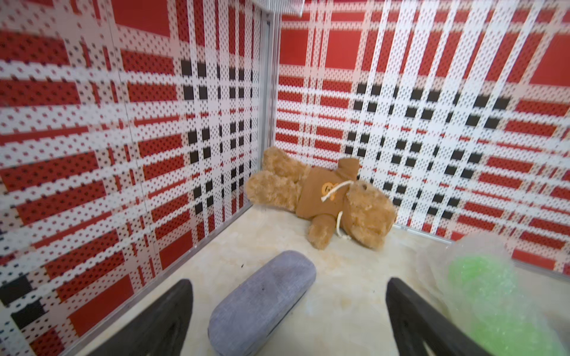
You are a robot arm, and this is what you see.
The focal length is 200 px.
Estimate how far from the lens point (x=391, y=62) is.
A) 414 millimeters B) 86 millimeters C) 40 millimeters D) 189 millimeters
A

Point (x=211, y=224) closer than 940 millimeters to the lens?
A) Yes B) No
A

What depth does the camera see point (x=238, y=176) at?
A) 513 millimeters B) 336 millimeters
A

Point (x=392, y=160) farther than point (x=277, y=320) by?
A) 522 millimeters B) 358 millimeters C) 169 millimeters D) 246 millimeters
D

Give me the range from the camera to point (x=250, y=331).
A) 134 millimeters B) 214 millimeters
B

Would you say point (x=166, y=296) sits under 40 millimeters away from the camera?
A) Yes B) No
B

